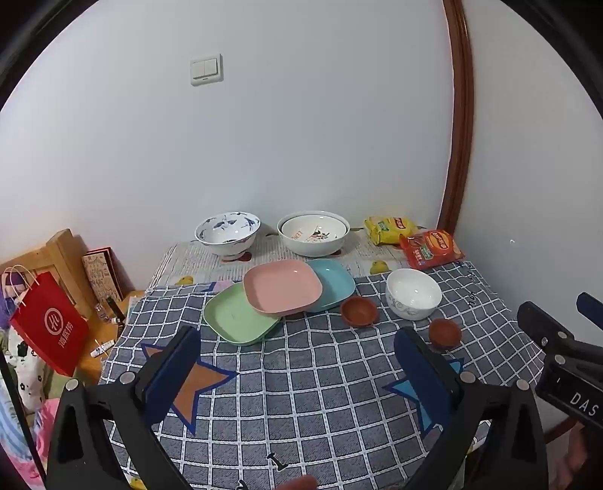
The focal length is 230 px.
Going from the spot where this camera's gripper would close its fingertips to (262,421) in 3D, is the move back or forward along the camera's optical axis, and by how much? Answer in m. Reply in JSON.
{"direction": "forward", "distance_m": 0.142}

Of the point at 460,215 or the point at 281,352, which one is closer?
the point at 281,352

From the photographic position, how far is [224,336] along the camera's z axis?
15.30 inches

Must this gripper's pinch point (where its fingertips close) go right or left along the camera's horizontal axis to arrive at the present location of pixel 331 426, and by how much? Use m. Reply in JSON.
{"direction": "right", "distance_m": 0.049}

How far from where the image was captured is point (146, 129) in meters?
0.48

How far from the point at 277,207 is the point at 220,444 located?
0.62 metres

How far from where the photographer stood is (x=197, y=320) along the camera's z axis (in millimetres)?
427

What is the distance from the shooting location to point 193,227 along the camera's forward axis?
685mm

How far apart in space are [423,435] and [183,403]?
0.37 meters

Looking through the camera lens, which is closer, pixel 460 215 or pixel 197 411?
pixel 197 411

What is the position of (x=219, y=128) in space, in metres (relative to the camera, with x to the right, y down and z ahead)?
(-0.213, -0.367, 0.532)

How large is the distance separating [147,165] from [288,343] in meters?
0.63

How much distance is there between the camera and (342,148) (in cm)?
61.1

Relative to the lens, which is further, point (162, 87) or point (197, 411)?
point (162, 87)

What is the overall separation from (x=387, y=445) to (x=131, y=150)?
35.72 inches

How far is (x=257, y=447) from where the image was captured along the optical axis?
9.47 inches

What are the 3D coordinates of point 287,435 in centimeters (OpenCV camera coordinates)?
(-1.4, 24.1, 25.8)

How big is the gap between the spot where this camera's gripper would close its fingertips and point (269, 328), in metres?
0.28

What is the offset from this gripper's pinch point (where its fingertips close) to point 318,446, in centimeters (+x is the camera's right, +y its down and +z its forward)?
(2.8, 21.8, 11.3)

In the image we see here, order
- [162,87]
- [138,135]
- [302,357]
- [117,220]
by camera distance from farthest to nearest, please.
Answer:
[117,220]
[138,135]
[162,87]
[302,357]

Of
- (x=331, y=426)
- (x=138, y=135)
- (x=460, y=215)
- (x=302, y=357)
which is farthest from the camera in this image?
(x=460, y=215)

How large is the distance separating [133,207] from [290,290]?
0.59 meters

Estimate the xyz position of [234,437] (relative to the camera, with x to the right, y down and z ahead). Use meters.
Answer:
(-0.089, 0.247, 0.251)

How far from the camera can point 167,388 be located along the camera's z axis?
0.233 ft

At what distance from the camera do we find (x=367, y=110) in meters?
0.55

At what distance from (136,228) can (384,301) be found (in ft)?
2.57

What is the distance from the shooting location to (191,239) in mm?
706
